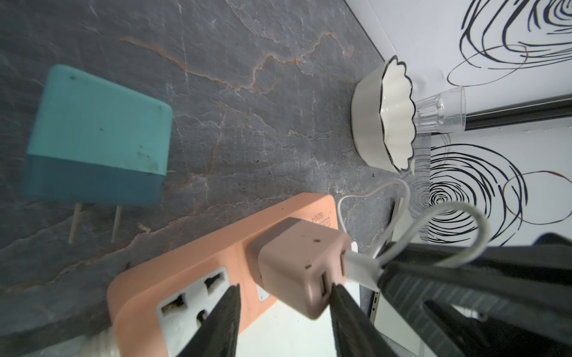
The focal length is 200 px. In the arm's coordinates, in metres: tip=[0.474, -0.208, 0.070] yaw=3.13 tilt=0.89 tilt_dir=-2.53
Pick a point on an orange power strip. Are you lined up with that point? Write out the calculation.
Orange power strip: at (185, 262)
Going straight down, the gripper lands at: (283, 293)
Gap right in the picture: about -0.032 m
Gap up in the picture: about 0.013 m
Picture right, in the arm's axes = (cos(yaw), sin(yaw)) = (cos(3.13), sin(3.13)) = (-1.000, 0.012)
Picture up, in the arm's axes = (-sin(yaw), cos(yaw)) = (-0.012, -1.000)
Move = gap right * picture right + gap up * picture up = -0.032 * (-1.000, 0.012) + 0.013 * (-0.012, -1.000) = (0.032, -0.013) m
Goal = tip + move = (0.474, -0.208) + (0.032, -0.013) = (0.506, -0.221) m
Length of the move = sqrt(0.032^2 + (-0.013)^2) = 0.035 m
Lined up (within 0.02 m)? 0.035 >= 0.02, so no
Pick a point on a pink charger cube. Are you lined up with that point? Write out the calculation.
Pink charger cube: at (303, 262)
Going straight down, the gripper lands at: (283, 293)
Gap right in the picture: about 0.002 m
Gap up in the picture: about 0.016 m
Picture right, in the arm's axes = (cos(yaw), sin(yaw)) = (cos(3.13), sin(3.13)) = (-1.000, 0.012)
Picture up, in the arm's axes = (-sin(yaw), cos(yaw)) = (-0.012, -1.000)
Move = gap right * picture right + gap up * picture up = 0.002 * (-1.000, 0.012) + 0.016 * (-0.012, -1.000) = (-0.002, -0.016) m
Goal = tip + move = (0.474, -0.208) + (-0.002, -0.016) = (0.472, -0.224) m
Length of the move = sqrt((-0.002)^2 + (-0.016)^2) = 0.016 m
Lined up (within 0.02 m)? 0.016 < 0.02, so yes
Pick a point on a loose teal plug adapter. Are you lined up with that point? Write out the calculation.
Loose teal plug adapter: at (99, 123)
Going straight down, the gripper lands at: (283, 293)
Gap right in the picture: about -0.064 m
Gap up in the picture: about 0.071 m
Picture right, in the arm's axes = (cos(yaw), sin(yaw)) = (cos(3.13), sin(3.13)) = (-1.000, 0.012)
Picture up, in the arm's axes = (-sin(yaw), cos(yaw)) = (-0.012, -1.000)
Move = gap right * picture right + gap up * picture up = -0.064 * (-1.000, 0.012) + 0.071 * (-0.012, -1.000) = (0.063, -0.072) m
Goal = tip + move = (0.474, -0.208) + (0.063, -0.072) = (0.537, -0.280) m
Length of the move = sqrt(0.063^2 + (-0.072)^2) = 0.096 m
Lined up (within 0.02 m)? 0.096 >= 0.02, so no
